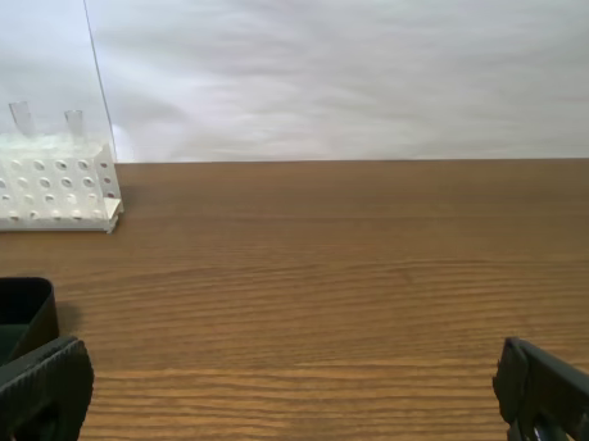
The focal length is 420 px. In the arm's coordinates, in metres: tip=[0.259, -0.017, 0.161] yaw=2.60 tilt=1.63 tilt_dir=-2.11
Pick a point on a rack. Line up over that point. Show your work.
Rack: at (18, 186)
Going straight down, the gripper lands: below the image
Error right in the image: about -0.298 m
Error up in the image: about 0.300 m
Image right, in the arm's axes = (cos(yaw), sin(yaw)) = (cos(2.60), sin(2.60)) = (-0.857, 0.516)
Image up, in the arm's axes = (-sin(yaw), cos(yaw)) = (-0.516, -0.857)
Move = error right * image right + error up * image up = -0.298 * (-0.857, 0.516) + 0.300 * (-0.516, -0.857) = (0.101, -0.411) m
New position = tip + move = (0.259, -0.017) + (0.101, -0.411) = (0.360, -0.428) m
Distance to move = sqrt(0.101^2 + (-0.411)^2) = 0.423 m
Lined up before moving (within 0.02 m)? 0.423 >= 0.02, so no
